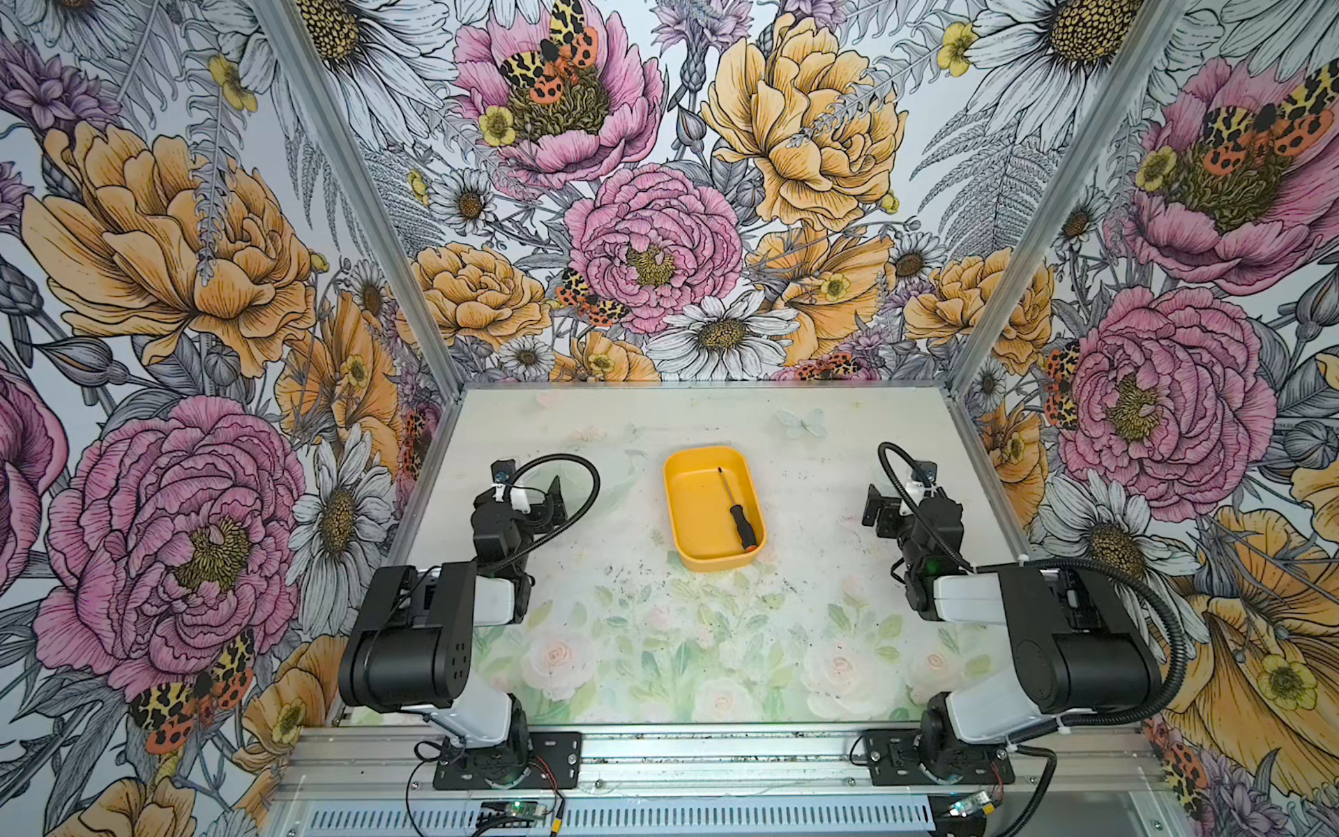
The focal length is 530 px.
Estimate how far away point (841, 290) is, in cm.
109.1
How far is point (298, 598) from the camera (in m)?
0.773
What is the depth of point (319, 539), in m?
0.822
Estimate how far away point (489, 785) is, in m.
0.731
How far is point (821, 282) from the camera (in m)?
1.075
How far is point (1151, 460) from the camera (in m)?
0.767
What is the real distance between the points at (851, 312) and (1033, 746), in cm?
81.1
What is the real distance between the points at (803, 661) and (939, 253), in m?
0.795
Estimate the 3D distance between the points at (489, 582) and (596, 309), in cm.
65.8
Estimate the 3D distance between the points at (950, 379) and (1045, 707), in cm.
94.3
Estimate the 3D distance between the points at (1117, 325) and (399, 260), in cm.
123.4
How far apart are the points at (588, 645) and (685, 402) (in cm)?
57.7
